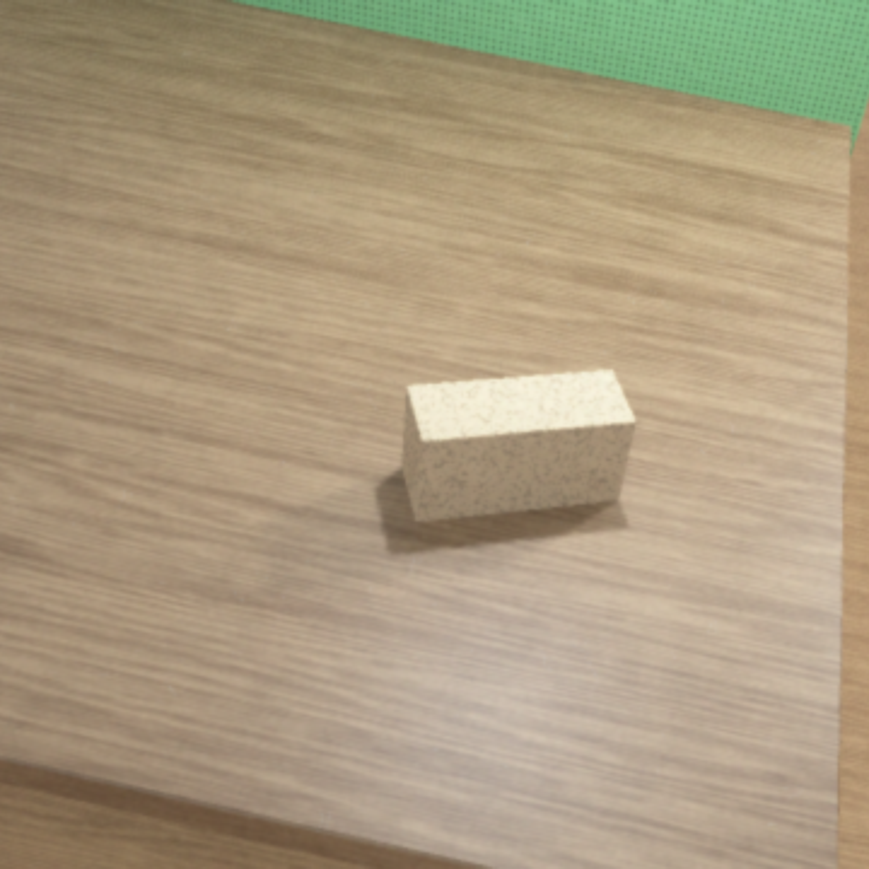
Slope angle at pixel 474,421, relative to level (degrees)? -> 0
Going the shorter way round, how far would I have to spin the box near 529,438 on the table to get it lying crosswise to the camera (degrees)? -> 11
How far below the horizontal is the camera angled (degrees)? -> 43
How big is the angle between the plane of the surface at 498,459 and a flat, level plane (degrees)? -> 90
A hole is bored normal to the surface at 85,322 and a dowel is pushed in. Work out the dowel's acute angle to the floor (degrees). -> 90
